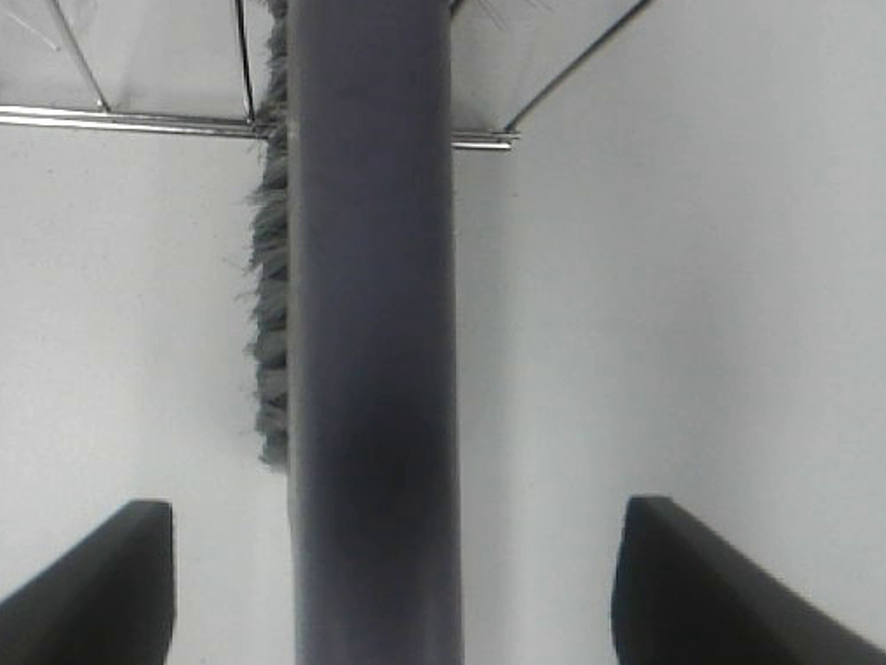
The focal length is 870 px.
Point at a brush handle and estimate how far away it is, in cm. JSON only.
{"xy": [371, 416], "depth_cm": 14.6}
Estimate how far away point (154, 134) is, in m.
0.250
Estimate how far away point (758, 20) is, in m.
0.274
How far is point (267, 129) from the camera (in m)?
0.254
